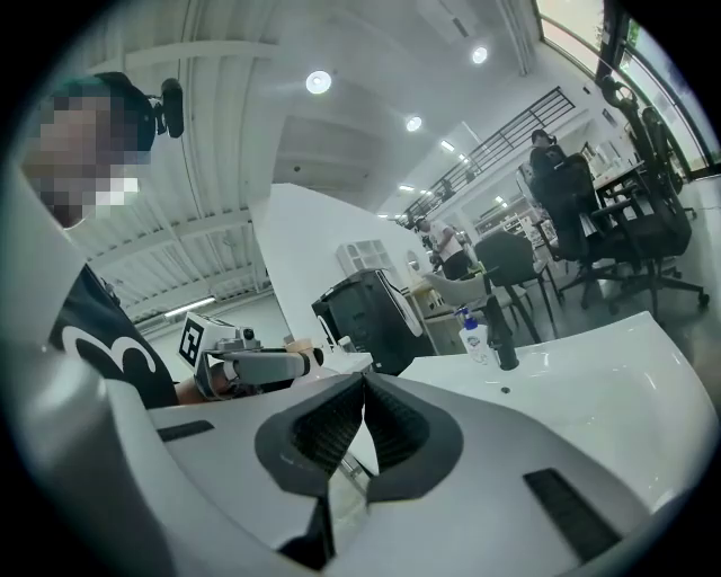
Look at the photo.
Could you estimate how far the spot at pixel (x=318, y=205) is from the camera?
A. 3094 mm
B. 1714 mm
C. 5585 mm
A
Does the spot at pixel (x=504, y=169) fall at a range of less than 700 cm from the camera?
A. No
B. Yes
B
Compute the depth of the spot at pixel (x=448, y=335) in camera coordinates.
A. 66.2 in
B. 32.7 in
A
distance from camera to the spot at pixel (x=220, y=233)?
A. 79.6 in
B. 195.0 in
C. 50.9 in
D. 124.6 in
A
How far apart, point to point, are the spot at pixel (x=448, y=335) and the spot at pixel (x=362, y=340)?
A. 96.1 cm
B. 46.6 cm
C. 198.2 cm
A
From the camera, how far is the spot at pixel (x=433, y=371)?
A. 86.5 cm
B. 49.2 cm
B
